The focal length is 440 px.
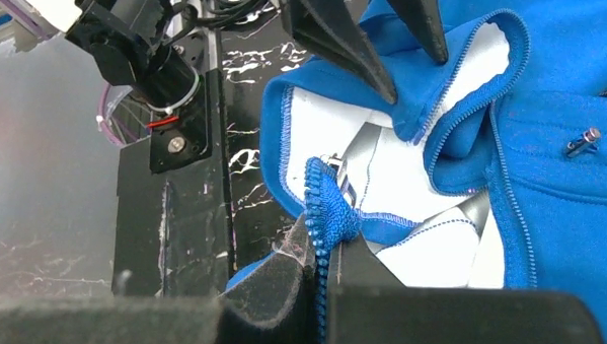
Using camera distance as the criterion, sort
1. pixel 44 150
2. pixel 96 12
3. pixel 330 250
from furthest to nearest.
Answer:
1. pixel 44 150
2. pixel 96 12
3. pixel 330 250

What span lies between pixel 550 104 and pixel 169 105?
1.242 ft

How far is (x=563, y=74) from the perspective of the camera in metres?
0.287

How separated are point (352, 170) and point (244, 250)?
124 mm

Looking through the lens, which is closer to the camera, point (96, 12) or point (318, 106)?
point (318, 106)

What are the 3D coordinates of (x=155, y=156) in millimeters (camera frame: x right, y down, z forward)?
(-156, -16, 490)

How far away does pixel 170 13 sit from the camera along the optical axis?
44.4cm

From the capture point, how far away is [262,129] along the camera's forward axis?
0.336m

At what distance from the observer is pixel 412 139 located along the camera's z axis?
0.276m

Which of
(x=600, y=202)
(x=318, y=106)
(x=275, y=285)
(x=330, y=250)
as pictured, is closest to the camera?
(x=275, y=285)

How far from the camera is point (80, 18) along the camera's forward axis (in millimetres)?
393

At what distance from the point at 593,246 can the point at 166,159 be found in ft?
1.308

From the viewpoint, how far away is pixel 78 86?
0.626 meters

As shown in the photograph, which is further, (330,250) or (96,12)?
(96,12)

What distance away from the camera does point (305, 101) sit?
0.324 meters

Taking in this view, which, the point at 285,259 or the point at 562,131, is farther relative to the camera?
the point at 562,131

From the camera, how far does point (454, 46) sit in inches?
10.88

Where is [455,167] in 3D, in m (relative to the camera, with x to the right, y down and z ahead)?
(0.106, -0.003, 0.297)

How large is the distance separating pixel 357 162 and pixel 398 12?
4.66 inches

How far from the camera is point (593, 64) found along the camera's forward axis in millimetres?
281

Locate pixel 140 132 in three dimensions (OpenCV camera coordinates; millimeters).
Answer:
(-185, -45, 526)

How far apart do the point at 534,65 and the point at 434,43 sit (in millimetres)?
95

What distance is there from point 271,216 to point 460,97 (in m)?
0.199
